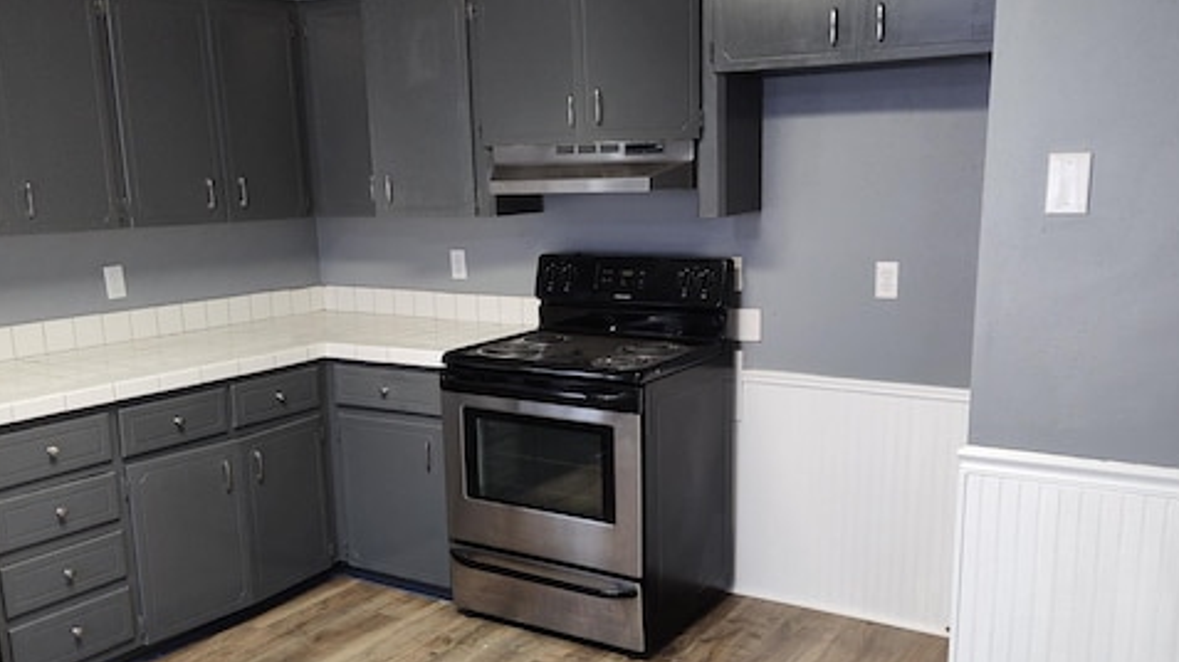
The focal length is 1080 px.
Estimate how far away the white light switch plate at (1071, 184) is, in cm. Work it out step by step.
Endpoints: (1068, 151), (1068, 216)
Actual size ≈ 14.2 cm
Size in the image = 216 - 151 = 65 px
Depth = focal length · actual size / size in the image = 1080 · 14.2 / 65 = 235.9 cm
